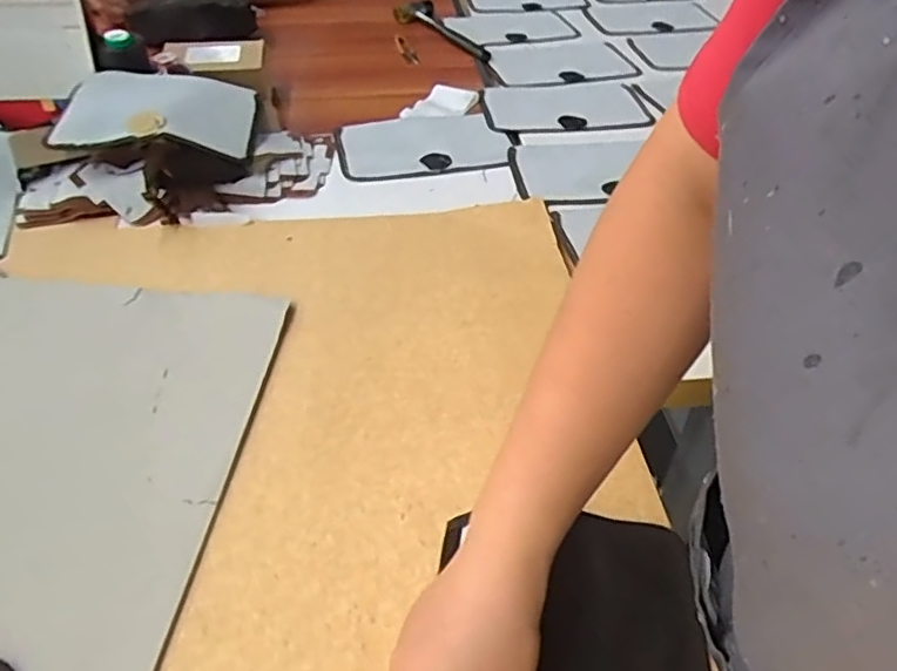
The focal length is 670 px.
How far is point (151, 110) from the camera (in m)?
0.740
